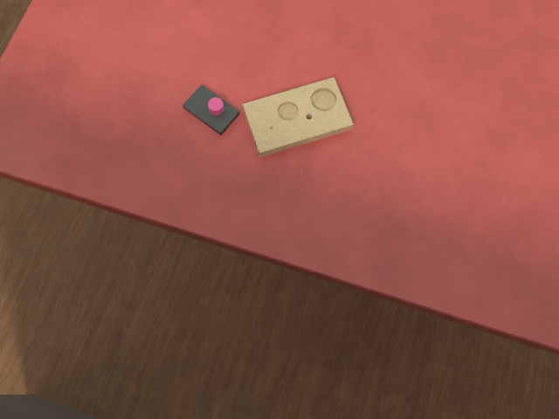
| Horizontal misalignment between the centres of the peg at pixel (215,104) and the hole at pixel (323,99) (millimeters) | 142 mm |
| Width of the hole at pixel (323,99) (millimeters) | 34 mm |
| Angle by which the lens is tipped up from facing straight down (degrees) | 18 deg |
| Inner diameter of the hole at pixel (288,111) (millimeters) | 27 mm |
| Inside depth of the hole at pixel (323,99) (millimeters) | 8 mm |
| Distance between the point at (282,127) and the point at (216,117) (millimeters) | 89 mm |
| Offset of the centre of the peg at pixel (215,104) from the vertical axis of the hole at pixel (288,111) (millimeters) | 95 mm |
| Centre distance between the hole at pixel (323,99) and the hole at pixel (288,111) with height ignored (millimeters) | 50 mm |
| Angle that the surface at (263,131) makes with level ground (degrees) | 0 deg |
